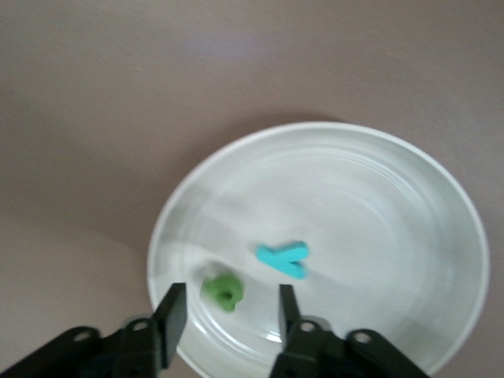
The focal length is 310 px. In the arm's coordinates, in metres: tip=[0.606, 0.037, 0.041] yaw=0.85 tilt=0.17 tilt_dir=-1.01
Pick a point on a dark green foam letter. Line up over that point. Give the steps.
Dark green foam letter: at (224, 290)
Where the gripper would land: (239, 265)
Offset right in the picture ~ -0.010 m
Offset up in the picture ~ -0.018 m
Picture right, in the arm's axes = (cos(yaw), sin(yaw)) = (cos(0.85), sin(0.85)) = (0.660, 0.751)
Picture up, in the arm's axes = (-sin(yaw), cos(yaw)) = (-0.751, 0.660)
Move = offset right * picture right + offset up * picture up = -0.010 * (0.660, 0.751) + (-0.018) * (-0.751, 0.660) = (0.007, -0.019) m
Target = tip + move = (0.606, 0.037) + (0.007, -0.019) = (0.613, 0.018) m
Length of the move = sqrt(0.007**2 + (-0.019)**2) = 0.02025 m
Already lined up (within 0.02 m)? 0.02025 >= 0.02, so no
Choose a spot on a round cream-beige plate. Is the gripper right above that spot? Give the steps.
Round cream-beige plate: at (377, 197)
Where the gripper would land: (239, 265)
Offset right in the picture ~ 0.085 m
Offset up in the picture ~ 0.048 m
Picture right, in the arm's axes = (cos(yaw), sin(yaw)) = (cos(0.85), sin(0.85)) = (0.660, 0.751)
Picture up, in the arm's axes = (-sin(yaw), cos(yaw)) = (-0.751, 0.660)
Move = offset right * picture right + offset up * picture up = 0.085 * (0.660, 0.751) + 0.048 * (-0.751, 0.660) = (0.020, 0.096) m
Target = tip + move = (0.606, 0.037) + (0.020, 0.096) = (0.626, 0.133) m
Length of the move = sqrt(0.020**2 + 0.096**2) = 0.098 m
Lined up (within 0.02 m)? 0.098 >= 0.02, so no
